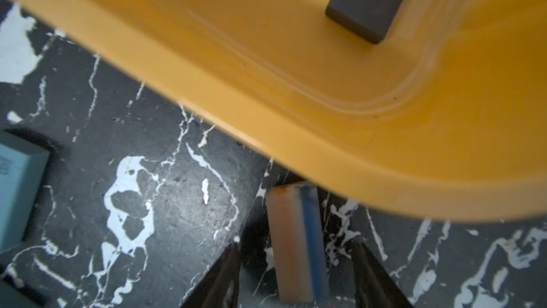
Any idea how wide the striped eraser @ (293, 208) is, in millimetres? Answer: 21 mm
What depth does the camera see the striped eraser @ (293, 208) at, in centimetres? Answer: 8.4 cm
